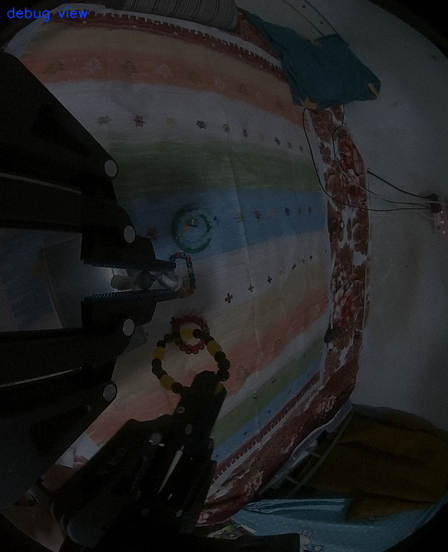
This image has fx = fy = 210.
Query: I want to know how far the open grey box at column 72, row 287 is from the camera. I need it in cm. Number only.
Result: 22.2
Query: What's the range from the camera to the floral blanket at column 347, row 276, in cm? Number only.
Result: 75.8
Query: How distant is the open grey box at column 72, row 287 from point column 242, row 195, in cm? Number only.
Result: 33.4
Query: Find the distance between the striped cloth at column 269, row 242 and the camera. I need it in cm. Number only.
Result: 45.3
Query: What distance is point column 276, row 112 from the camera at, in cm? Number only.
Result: 42.4
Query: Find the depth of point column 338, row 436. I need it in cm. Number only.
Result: 81.3
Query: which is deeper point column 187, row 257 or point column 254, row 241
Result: point column 254, row 241
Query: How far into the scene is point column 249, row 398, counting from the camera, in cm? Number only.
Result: 49.8
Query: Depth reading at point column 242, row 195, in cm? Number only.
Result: 39.0
